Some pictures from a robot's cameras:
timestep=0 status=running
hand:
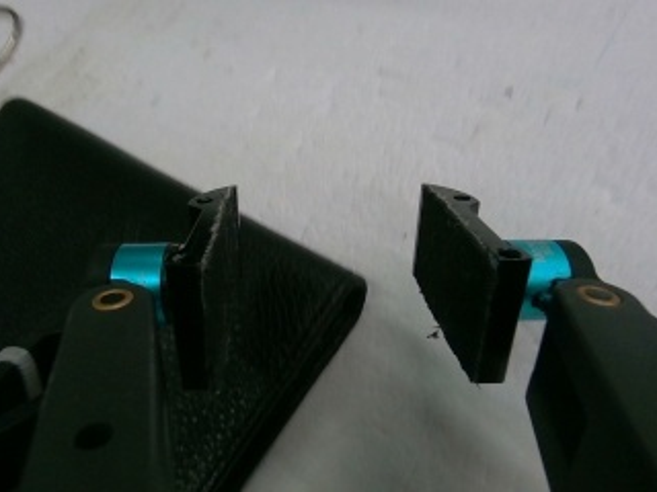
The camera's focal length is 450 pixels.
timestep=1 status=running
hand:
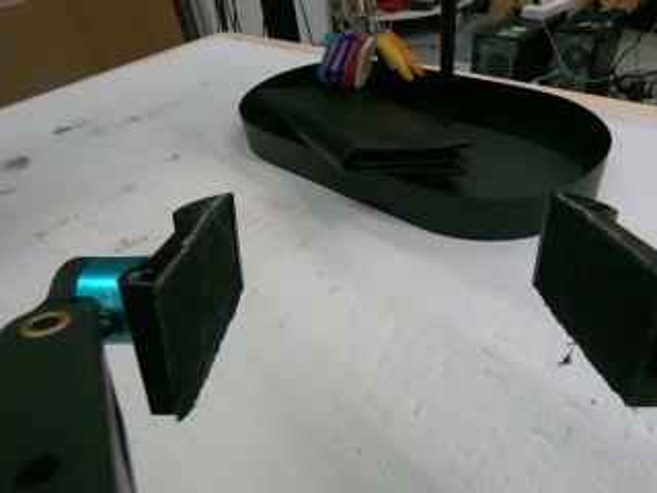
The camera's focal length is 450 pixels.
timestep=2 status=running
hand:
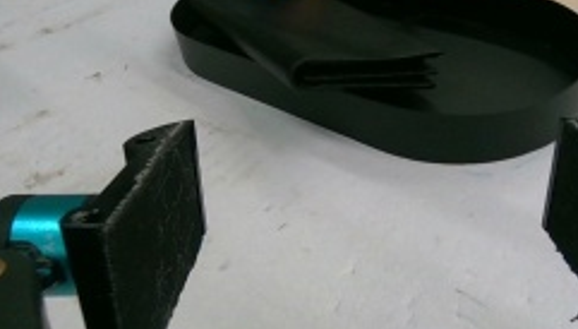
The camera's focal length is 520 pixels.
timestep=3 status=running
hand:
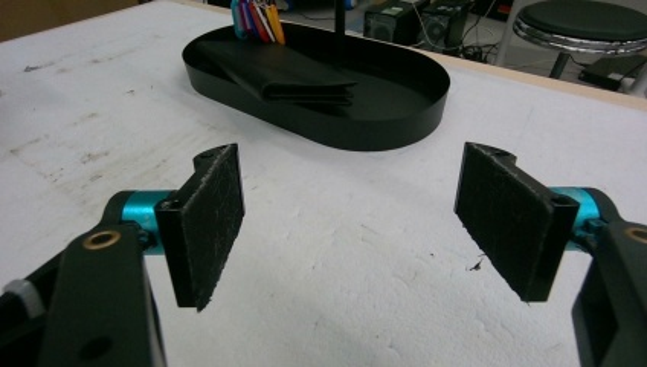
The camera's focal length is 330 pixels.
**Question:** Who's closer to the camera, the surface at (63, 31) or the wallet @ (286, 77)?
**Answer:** the wallet @ (286, 77)

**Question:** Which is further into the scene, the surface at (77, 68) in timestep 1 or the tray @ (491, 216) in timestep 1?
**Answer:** the surface at (77, 68) in timestep 1

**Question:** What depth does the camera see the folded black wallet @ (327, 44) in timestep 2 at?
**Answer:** 286 mm

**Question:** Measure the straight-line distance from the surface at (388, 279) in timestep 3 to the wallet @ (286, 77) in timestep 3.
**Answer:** 180 mm

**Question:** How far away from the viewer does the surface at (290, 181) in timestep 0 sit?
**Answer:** 151 mm

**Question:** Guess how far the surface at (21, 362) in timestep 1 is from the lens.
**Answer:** 64 mm

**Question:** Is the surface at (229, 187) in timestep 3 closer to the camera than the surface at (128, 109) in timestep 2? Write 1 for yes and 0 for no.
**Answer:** 1

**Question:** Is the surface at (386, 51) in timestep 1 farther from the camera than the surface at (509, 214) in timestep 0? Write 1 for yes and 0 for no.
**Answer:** 1

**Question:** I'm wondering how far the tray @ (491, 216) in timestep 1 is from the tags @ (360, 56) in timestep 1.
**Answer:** 216 mm

